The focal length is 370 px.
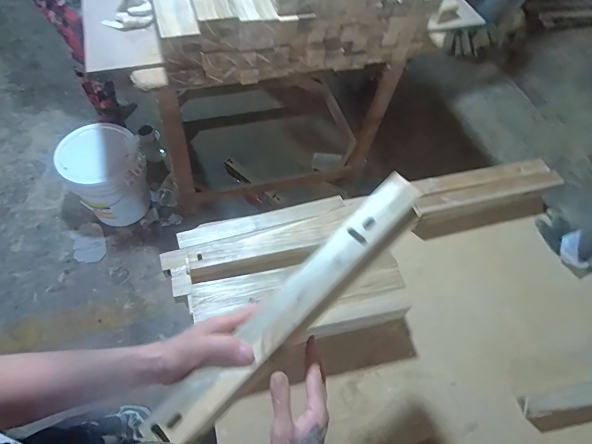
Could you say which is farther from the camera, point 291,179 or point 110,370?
point 291,179

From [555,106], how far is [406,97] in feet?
2.800

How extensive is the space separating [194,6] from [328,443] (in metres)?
1.020

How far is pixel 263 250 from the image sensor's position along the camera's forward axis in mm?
812

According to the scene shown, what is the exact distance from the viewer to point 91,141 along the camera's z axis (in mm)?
1459

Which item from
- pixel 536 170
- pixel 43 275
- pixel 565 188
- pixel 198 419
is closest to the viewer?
pixel 198 419

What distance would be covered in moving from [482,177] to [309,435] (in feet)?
2.903

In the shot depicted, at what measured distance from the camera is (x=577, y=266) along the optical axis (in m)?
1.059

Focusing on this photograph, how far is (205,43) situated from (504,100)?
218.5 cm

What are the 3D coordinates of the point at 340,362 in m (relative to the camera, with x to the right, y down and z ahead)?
(0.096, 0.316, 0.830)

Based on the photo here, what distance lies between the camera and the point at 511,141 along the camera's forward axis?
2389 millimetres

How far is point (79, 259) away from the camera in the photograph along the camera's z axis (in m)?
1.596

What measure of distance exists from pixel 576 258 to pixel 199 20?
1145 mm

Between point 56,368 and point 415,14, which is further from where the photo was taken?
point 415,14

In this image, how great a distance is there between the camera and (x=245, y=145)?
2.061 metres

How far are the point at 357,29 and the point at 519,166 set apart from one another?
0.609 meters

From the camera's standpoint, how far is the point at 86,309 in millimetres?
1523

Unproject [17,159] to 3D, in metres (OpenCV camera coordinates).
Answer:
(-1.472, -0.330, 1.831)

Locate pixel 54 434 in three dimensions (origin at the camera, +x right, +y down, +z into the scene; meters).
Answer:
(-0.314, 0.276, 0.452)

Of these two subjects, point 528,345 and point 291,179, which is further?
point 291,179

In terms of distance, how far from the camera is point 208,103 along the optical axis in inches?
80.54

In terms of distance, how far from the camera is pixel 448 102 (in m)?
2.468

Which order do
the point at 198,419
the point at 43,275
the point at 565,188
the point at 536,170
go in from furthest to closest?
the point at 565,188 → the point at 43,275 → the point at 536,170 → the point at 198,419
